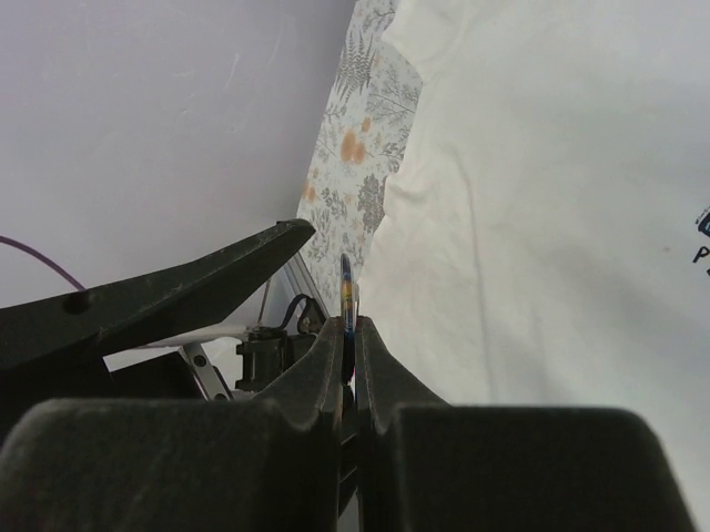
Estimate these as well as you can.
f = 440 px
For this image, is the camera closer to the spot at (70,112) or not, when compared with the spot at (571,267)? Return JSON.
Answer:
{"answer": false}
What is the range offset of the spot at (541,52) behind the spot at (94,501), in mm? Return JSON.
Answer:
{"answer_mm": 307}
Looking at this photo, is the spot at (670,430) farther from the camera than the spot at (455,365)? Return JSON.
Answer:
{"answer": false}
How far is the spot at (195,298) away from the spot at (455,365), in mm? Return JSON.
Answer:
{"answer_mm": 307}
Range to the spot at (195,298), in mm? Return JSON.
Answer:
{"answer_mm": 154}
